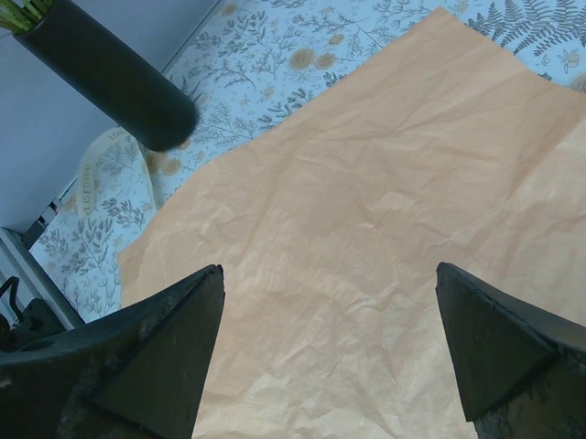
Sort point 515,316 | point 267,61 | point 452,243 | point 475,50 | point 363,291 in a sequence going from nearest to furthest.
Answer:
point 515,316 < point 452,243 < point 363,291 < point 475,50 < point 267,61

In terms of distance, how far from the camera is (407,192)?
1.323 feet

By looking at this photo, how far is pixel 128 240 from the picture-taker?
0.568 metres

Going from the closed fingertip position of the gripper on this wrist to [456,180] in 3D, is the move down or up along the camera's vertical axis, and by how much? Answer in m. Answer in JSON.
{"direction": "up", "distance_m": 0.059}

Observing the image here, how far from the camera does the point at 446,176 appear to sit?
1.280 ft

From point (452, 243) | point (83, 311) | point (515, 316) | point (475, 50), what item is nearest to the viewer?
point (515, 316)

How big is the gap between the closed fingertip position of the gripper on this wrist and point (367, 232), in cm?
26.3

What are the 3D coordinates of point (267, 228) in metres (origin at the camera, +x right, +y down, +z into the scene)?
(-0.028, 0.010, 0.461)

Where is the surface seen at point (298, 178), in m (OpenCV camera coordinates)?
(0.008, -0.048, 0.470)

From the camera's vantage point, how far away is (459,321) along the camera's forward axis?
11.8cm

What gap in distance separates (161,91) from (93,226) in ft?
0.745

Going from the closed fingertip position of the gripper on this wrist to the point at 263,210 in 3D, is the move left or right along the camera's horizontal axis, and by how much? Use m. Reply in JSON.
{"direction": "left", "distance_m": 0.048}

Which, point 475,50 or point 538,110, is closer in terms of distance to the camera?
point 538,110

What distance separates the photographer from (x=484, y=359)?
0.098 m

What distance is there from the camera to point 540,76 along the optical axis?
0.390m

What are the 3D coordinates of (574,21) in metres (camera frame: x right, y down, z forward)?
(0.304, -0.215, 0.399)

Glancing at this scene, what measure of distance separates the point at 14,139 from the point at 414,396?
0.712 metres

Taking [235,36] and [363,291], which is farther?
[235,36]

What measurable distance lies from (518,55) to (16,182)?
2.567 ft

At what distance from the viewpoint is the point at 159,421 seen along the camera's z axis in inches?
3.83

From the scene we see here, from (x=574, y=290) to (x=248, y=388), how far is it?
12.10 inches

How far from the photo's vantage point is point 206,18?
714 millimetres

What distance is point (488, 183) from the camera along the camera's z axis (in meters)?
0.366

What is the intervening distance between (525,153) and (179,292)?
362 millimetres

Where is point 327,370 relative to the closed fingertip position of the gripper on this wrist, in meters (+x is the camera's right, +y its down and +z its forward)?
(0.019, 0.123, 0.222)

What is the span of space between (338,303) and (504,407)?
0.308 metres

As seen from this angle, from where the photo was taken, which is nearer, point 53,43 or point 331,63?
point 53,43
